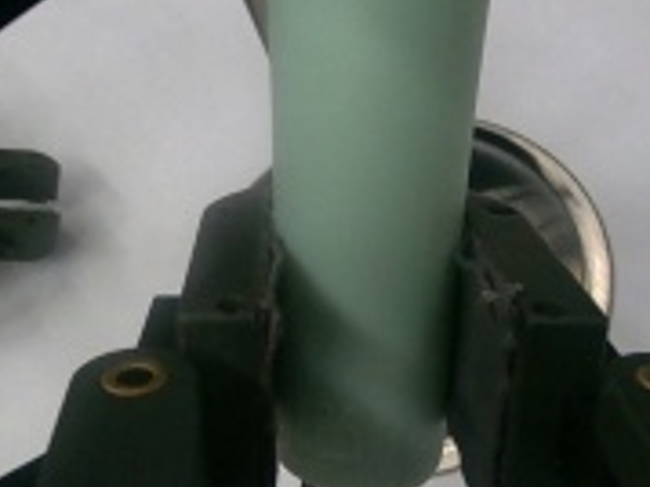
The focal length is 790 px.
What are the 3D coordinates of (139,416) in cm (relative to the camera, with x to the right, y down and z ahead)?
(-1.5, 1.4, 6.5)

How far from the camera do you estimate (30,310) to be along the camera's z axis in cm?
32.5

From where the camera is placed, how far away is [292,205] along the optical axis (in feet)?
0.290

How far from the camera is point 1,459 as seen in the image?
29.0 centimetres

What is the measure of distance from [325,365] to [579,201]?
0.210m

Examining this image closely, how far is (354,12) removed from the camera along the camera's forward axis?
0.248 feet

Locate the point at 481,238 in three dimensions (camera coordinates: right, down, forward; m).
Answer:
(0.018, -0.001, 0.091)

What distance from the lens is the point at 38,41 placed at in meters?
0.425

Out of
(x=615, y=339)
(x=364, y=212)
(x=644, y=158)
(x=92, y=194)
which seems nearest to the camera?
(x=364, y=212)

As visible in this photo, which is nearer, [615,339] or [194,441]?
[194,441]

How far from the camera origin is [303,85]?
0.266ft

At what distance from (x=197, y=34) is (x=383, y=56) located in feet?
1.100

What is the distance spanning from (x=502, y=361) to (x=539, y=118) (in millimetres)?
250

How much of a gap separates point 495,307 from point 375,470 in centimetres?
2.9

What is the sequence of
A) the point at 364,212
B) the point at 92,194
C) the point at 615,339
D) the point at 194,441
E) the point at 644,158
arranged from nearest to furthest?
1. the point at 194,441
2. the point at 364,212
3. the point at 615,339
4. the point at 644,158
5. the point at 92,194

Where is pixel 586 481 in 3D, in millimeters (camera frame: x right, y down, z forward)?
(25, 23, 77)

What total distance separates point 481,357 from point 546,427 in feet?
0.034

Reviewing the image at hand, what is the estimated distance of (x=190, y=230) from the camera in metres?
0.326

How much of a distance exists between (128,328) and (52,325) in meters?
0.036

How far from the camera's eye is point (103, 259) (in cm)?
32.9

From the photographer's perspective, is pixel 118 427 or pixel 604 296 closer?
pixel 118 427

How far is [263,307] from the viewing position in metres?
0.077

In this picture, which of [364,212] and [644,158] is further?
[644,158]
